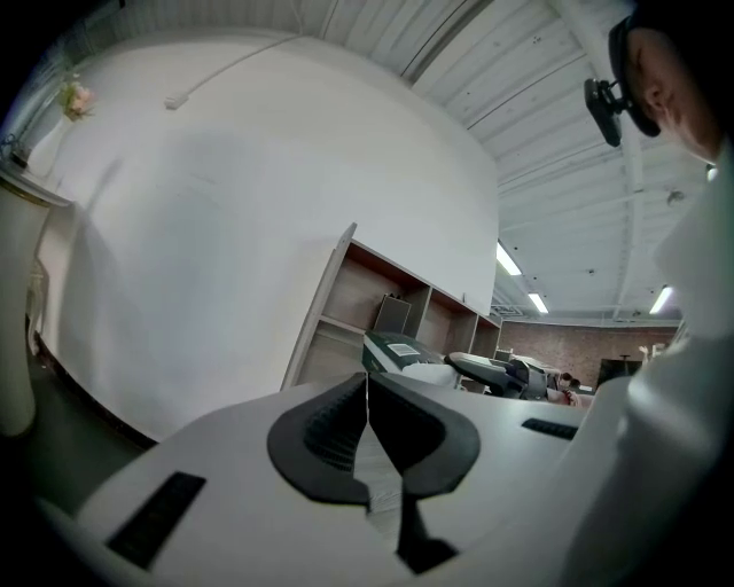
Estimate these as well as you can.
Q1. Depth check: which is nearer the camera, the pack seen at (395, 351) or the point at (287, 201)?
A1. The pack seen at (395, 351).

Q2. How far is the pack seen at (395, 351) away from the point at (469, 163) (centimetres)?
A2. Approx. 145.2 centimeters.

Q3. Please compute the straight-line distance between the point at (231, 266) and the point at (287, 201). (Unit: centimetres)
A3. Approx. 27.1 centimeters.

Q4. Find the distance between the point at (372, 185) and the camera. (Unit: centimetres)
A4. Approx. 62.8 centimeters.

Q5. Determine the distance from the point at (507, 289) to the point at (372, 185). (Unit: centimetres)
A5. Approx. 458.9 centimeters.

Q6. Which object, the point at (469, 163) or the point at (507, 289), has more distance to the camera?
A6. The point at (507, 289).

